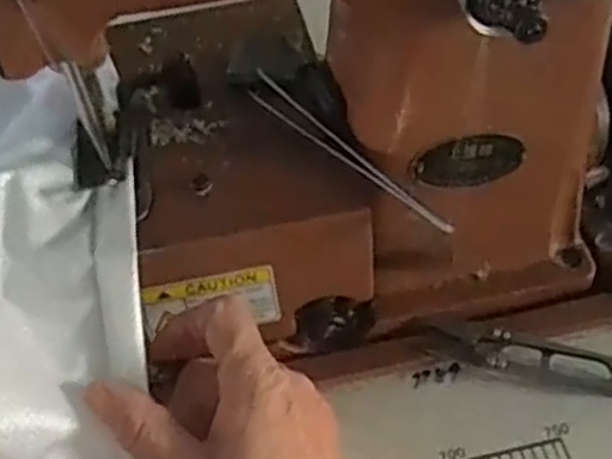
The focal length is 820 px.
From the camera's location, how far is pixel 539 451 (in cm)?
36.8

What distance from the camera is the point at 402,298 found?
1.384 feet

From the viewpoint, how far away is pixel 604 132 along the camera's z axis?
42.2 centimetres

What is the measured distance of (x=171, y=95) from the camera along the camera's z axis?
423mm

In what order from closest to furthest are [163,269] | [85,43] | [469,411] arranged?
[85,43] < [163,269] < [469,411]

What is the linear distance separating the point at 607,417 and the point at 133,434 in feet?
0.704

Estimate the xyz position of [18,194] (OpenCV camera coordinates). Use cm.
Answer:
(-12.3, -1.5, 35.5)

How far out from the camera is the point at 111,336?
13.38 inches

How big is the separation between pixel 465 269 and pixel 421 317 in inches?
1.39

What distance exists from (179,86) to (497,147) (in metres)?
0.164

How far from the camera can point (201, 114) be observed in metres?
0.406

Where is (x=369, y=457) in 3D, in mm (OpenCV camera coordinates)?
(30, 105, 379)

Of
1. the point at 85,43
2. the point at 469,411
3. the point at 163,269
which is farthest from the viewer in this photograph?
the point at 469,411

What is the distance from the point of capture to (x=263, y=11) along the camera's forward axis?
469 mm

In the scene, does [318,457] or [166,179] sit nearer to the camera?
[318,457]

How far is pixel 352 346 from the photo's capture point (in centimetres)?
41.3

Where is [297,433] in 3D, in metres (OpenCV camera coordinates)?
(-0.003, 0.079, 0.320)

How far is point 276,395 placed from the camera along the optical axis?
317 millimetres

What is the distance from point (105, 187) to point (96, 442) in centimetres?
11.2

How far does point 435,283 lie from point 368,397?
2.75 inches

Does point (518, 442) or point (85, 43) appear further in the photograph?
point (518, 442)
